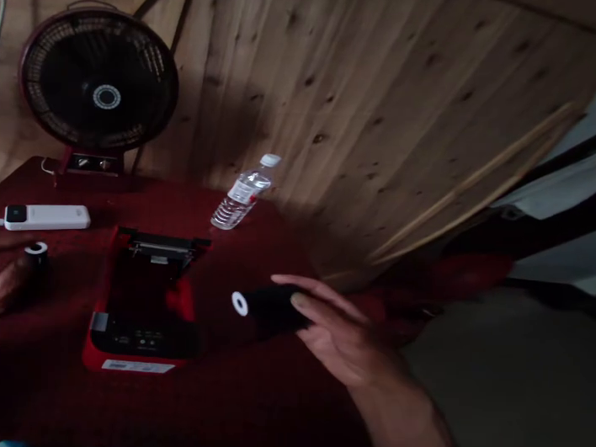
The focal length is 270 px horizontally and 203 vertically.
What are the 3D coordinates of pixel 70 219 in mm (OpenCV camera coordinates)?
(-374, -15, 373)

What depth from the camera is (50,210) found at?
36.0 cm

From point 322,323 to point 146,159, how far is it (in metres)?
0.781

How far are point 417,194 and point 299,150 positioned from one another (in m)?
0.604

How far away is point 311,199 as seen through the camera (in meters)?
1.193

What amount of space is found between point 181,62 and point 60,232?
65.3 centimetres

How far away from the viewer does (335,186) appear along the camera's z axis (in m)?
1.206

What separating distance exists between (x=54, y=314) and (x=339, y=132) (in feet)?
3.389

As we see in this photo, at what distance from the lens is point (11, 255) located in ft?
0.486

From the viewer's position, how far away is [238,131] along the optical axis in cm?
86.3

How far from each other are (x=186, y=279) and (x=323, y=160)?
861 mm

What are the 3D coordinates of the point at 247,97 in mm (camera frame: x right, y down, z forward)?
(-130, -460, 808)

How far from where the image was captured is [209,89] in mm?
738

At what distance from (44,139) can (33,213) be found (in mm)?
513

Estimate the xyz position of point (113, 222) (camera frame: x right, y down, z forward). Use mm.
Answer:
(-342, -7, 465)

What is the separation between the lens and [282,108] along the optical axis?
893 millimetres

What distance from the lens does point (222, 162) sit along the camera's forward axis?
0.905 metres

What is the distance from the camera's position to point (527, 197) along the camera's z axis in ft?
6.353
